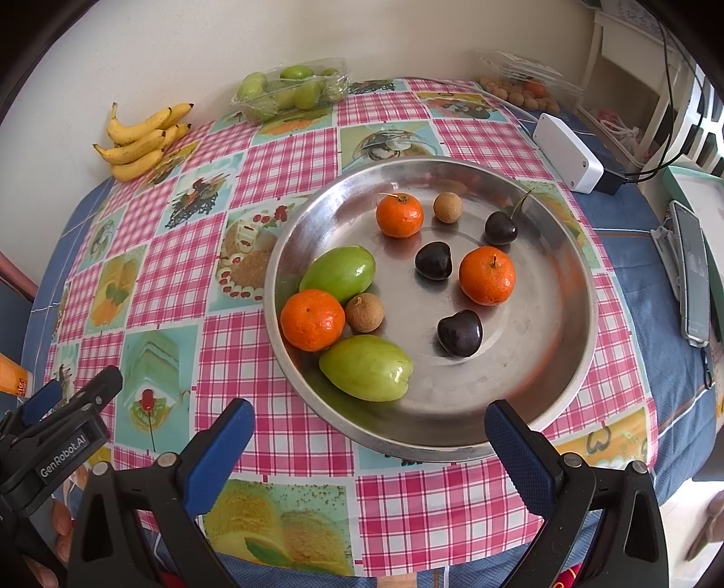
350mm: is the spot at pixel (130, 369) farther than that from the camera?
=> no
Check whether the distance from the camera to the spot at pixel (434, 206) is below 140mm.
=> no
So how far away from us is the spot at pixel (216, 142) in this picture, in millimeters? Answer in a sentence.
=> The spot at pixel (216, 142) is at a depth of 336mm.
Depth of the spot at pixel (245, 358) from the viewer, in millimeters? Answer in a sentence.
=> The range from the camera to the spot at pixel (245, 358) is 193mm.
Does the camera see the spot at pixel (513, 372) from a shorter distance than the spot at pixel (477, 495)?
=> no
